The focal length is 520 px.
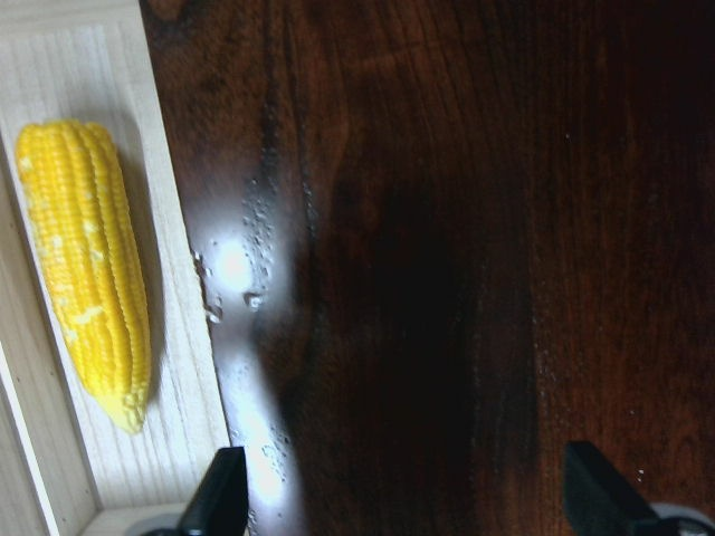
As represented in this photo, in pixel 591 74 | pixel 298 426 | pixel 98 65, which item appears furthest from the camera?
pixel 98 65

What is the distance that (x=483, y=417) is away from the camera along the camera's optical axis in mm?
245

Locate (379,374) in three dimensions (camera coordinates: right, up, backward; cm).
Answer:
(0.9, -4.8, -23.8)

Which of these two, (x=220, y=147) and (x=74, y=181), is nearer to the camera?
(x=220, y=147)

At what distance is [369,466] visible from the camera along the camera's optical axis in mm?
249

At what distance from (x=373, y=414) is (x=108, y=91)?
224 millimetres

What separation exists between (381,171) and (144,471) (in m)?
0.256

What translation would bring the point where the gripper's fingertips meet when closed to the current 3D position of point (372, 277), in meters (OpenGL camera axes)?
(-0.007, 0.054, -0.068)

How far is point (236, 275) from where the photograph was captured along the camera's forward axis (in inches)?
8.89

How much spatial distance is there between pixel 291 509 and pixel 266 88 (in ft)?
0.640

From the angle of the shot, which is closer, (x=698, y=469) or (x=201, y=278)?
(x=201, y=278)

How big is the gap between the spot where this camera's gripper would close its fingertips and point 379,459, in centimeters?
9.4

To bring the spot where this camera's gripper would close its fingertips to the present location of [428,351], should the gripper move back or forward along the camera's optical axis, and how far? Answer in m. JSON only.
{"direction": "forward", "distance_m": 0.077}

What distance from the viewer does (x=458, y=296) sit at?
9.12 inches

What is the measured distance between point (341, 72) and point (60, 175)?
0.146 meters

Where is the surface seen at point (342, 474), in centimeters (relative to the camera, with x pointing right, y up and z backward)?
(-0.9, -9.8, -24.9)

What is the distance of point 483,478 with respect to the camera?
0.252m

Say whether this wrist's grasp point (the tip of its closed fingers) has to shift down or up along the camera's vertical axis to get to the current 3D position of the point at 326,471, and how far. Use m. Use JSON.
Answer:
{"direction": "down", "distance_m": 0.039}

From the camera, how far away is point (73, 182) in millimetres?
251

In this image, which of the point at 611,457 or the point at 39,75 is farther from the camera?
the point at 39,75

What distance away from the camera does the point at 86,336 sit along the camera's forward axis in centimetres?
27.0

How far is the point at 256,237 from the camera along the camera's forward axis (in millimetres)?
223

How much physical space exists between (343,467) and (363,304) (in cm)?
8.2

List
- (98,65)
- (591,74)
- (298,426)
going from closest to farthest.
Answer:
(591,74), (298,426), (98,65)

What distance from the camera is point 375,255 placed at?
0.226 metres

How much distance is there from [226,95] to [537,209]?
0.456 ft

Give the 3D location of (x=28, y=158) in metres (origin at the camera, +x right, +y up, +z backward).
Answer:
(-0.160, 0.054, -0.249)
